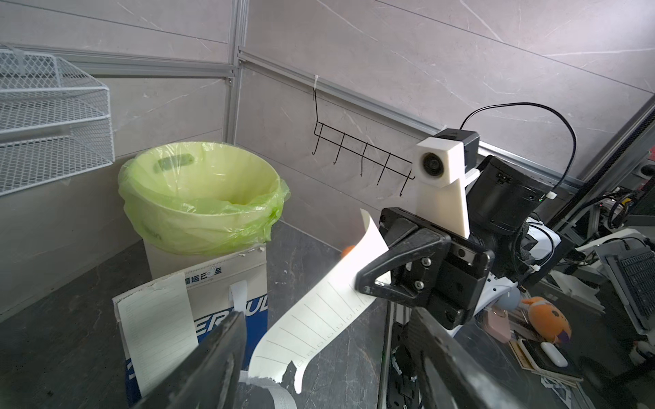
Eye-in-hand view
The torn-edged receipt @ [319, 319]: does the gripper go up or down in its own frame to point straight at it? down
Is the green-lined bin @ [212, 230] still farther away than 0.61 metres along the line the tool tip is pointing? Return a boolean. false
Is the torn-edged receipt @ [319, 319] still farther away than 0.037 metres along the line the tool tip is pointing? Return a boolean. true
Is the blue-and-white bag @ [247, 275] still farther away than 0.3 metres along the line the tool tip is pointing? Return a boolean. false
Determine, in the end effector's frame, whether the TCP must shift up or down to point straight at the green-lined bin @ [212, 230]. down
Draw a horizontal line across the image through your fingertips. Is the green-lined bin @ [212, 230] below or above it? above
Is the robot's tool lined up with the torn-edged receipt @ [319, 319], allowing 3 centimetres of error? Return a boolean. false
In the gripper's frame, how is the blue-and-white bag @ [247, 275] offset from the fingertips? left: 13 centimetres, down: 19 centimetres, forward: 22 centimetres
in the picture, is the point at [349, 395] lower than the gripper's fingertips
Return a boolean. true
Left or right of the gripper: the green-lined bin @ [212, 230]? left
